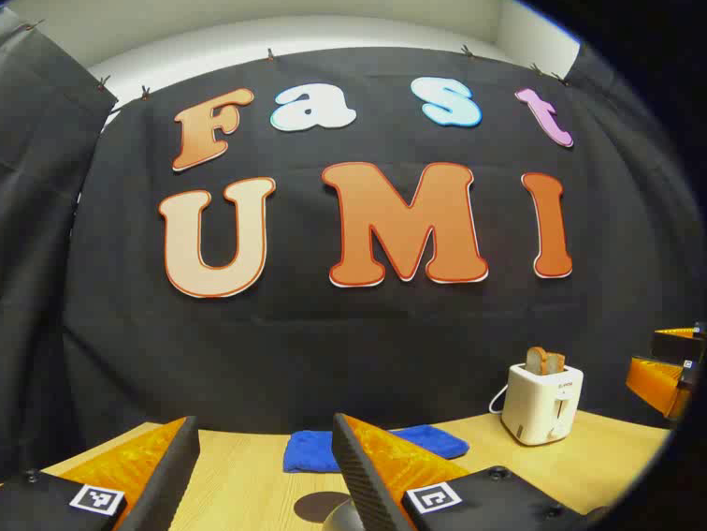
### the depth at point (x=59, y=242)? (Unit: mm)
Around 395 mm.

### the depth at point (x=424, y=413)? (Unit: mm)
Around 446 mm.

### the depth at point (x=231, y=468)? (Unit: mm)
Around 281 mm.

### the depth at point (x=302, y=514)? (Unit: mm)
Around 203 mm.

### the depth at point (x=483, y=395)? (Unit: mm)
Around 474 mm.

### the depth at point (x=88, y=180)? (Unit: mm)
Around 474 mm.

